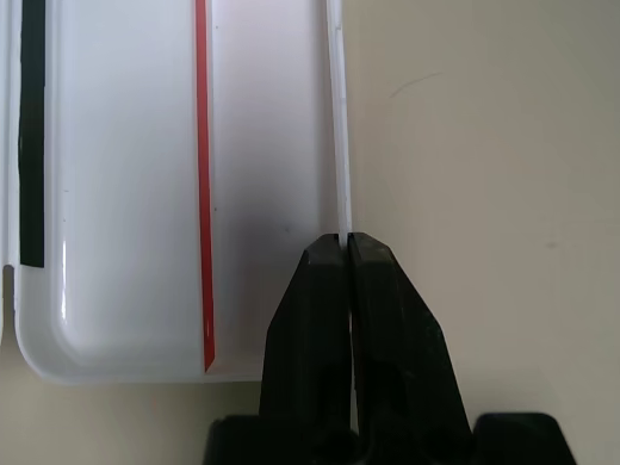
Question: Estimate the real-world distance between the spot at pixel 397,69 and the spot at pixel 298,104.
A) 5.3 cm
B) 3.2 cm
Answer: B

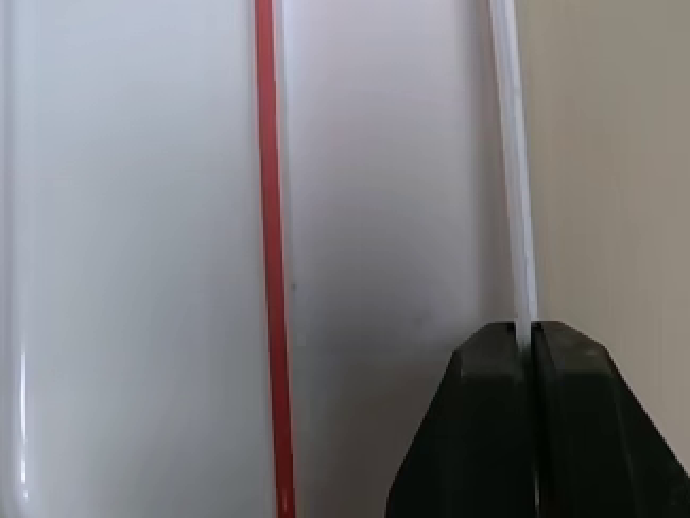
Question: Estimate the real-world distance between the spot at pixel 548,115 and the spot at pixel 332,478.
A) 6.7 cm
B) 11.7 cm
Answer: A

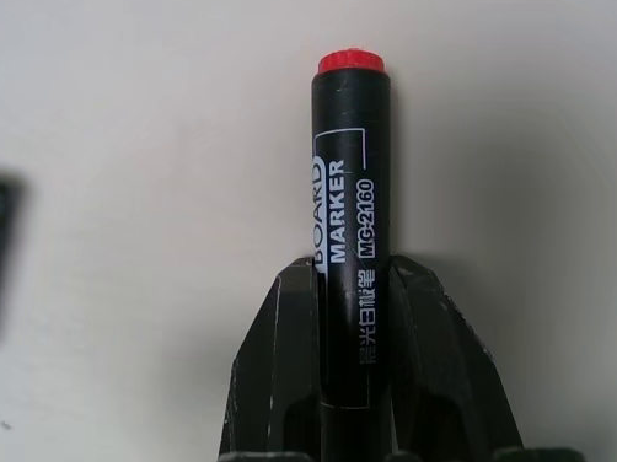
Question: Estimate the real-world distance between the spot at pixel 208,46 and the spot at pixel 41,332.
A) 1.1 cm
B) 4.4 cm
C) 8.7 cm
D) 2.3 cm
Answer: C

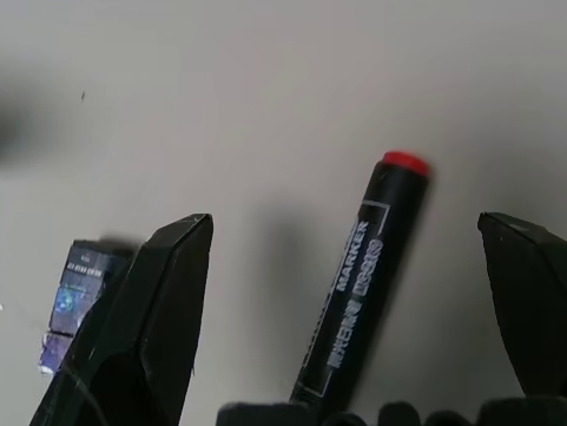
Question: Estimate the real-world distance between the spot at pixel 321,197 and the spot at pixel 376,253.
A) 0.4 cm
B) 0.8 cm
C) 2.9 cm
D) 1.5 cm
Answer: C

